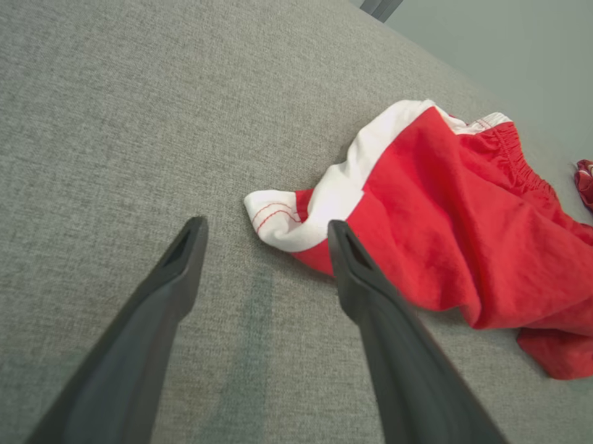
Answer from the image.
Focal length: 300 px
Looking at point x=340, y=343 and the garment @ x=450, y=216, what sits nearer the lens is point x=340, y=343.
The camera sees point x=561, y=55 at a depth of 0.619 meters.
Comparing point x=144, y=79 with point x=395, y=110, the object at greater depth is point x=395, y=110.
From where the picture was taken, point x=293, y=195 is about 0.139 meters away.
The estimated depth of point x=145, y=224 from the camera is 0.106 meters.
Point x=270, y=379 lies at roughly 0.115 meters from the camera.
